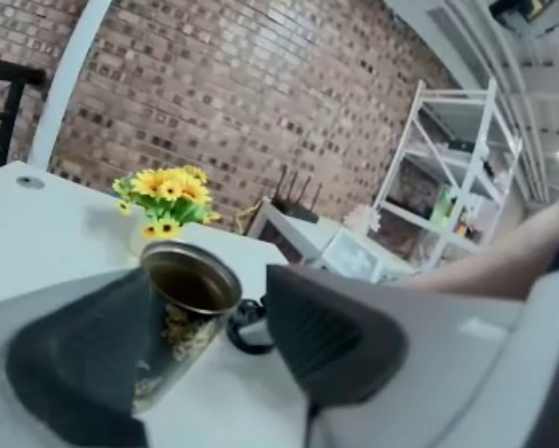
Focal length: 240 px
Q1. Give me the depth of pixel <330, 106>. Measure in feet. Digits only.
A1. 4.6

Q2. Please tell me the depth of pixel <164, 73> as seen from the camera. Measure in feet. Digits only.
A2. 2.9

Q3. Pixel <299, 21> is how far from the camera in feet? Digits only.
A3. 3.5

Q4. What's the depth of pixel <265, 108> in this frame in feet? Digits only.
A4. 4.0

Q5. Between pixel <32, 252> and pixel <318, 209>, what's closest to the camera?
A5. pixel <32, 252>

